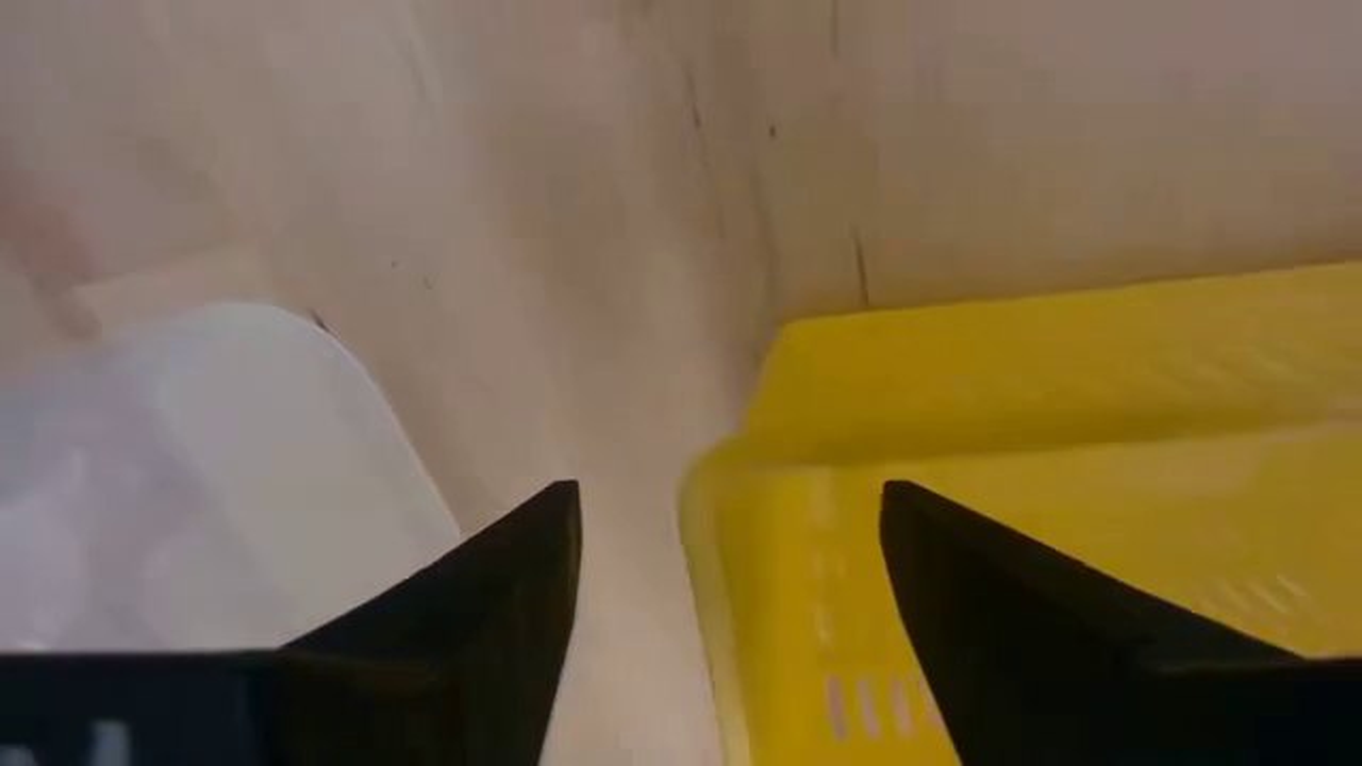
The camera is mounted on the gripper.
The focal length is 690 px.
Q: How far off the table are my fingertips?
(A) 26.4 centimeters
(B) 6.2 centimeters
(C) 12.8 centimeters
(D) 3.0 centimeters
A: D
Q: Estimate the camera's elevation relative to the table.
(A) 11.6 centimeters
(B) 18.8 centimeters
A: A
